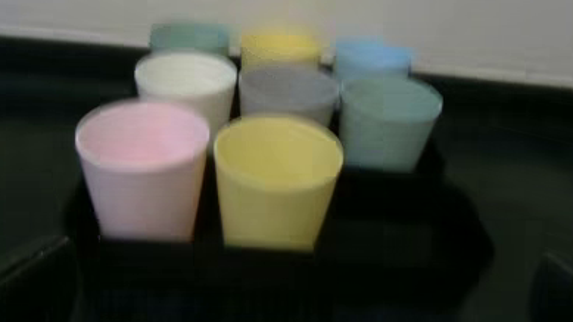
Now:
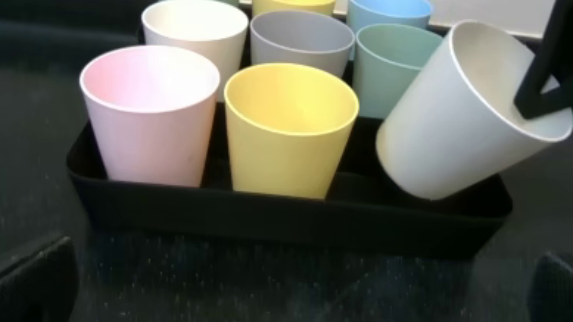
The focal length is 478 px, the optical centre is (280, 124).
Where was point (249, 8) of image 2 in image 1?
[238, 59]
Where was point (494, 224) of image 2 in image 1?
[477, 271]
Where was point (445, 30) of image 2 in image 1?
[426, 77]
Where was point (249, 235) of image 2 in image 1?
[240, 288]
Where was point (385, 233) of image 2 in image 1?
[372, 282]
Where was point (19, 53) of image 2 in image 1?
[13, 106]
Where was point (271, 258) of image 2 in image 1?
[262, 309]
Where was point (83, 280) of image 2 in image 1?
out of view
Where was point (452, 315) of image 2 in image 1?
out of view
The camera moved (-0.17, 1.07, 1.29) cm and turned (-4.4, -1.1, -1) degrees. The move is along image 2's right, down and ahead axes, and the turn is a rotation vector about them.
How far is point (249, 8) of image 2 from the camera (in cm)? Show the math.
Match in image 1: (238, 59)
Lens distortion: small
Corrected for the turn = (238, 59) rotated by (4.4, 1.1, 1) degrees = (248, 21)
Shift in y = 21 - 8 = 13 px
Pixels from centre = 21 - 124 = -103 px
Depth = (focal length × move down - pixels from centre × move ahead) / shift = (478 × 1.07 - (-103) × 1.29) / 13 = (511.46 - (-132.87)) / 13 = 644.33 / 13 = 49.6 cm
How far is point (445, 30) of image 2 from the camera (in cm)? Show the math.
Match in image 1: (426, 77)
Lens distortion: small
Corrected for the turn = (426, 77) rotated by (4.4, 1.1, 1) degrees = (439, 42)
Shift in y = 42 - 30 = 12 px
Pixels from centre = 42 - 124 = -82 px
Depth = (focal length × move down - pixels from centre × move ahead) / shift = (478 × 1.07 - (-82) × 1.29) / 12 = (511.46 - (-105.78)) / 12 = 617.24 / 12 = 51.4 cm
